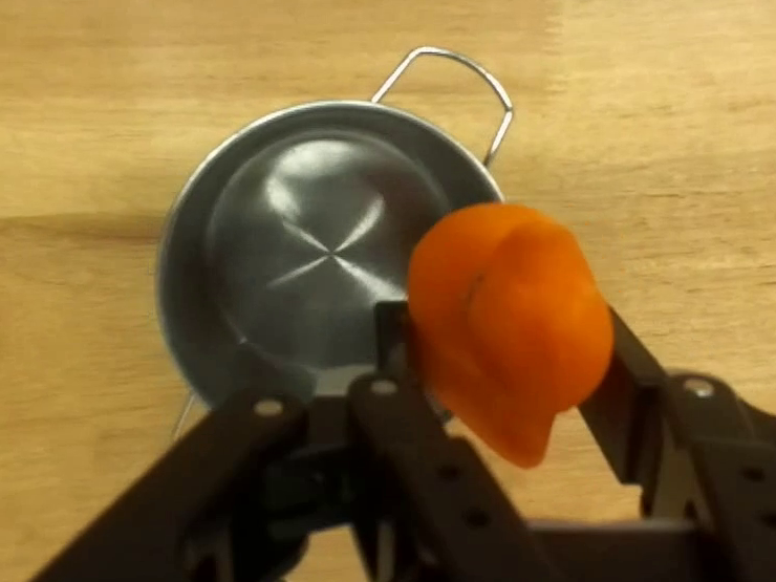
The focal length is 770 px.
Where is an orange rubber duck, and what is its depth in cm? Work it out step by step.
Pixel: (518, 321)
Edges: (414, 250), (595, 389)
Span in the image = sqrt((595 - 414)**2 + (389 - 250)**2) = 228 px
Physical span ~ 4.4 cm
Depth = focal length * physical span / span in the image = 770 * 4.4 / 228 = 14.9 cm
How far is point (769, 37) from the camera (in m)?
0.265
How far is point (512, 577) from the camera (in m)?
0.076
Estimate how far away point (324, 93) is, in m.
0.259
